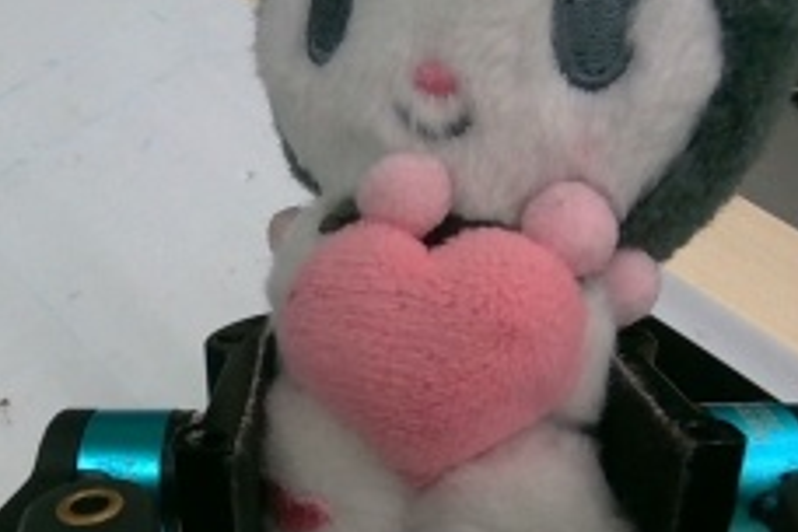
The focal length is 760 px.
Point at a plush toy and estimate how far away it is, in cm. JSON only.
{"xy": [526, 75], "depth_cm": 7.3}
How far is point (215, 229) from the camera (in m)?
0.354
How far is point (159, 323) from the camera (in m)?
0.327
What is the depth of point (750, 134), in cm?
7.8
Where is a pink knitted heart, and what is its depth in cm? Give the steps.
Position in the image: (432, 337)
Opposite edges: (333, 237), (537, 418)
Apparent size = √((537 − 333)² + (418 − 237)²) = 273 px
Actual size ≈ 2.8 cm
Distance from the camera = focal length × actual size ÷ apparent size = 760 × 2.8 ÷ 273 = 7.8 cm
